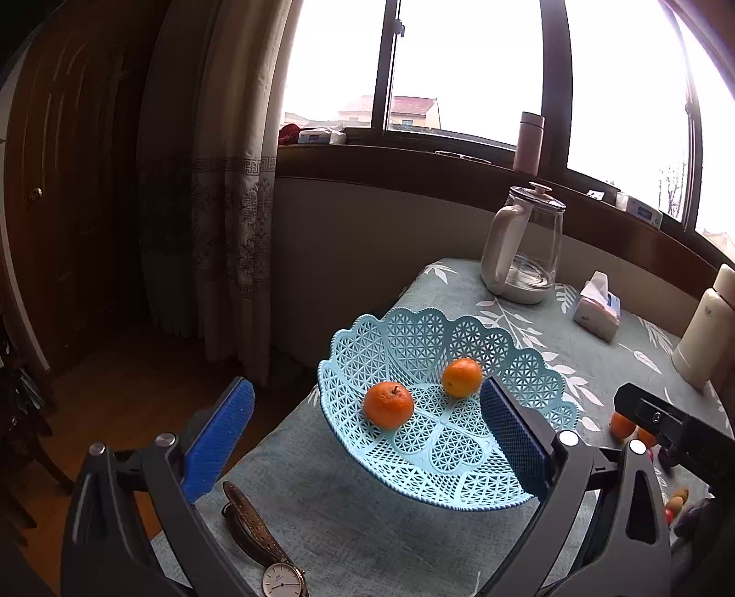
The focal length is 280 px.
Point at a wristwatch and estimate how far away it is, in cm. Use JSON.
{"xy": [241, 509], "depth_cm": 13.4}
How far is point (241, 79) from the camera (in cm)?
64.5
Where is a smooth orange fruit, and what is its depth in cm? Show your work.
Location: (389, 402)
Edge pixels: (371, 421), (405, 387)
Apparent span = √((405 − 371)² + (421 − 387)²) = 48 px
Actual span ≈ 3.7 cm
Depth = focal length × actual span / apparent span = 280 × 3.7 / 48 = 21.6 cm
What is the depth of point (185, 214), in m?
0.970
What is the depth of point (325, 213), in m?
0.836
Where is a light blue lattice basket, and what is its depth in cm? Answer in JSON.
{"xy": [445, 459], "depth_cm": 19.4}
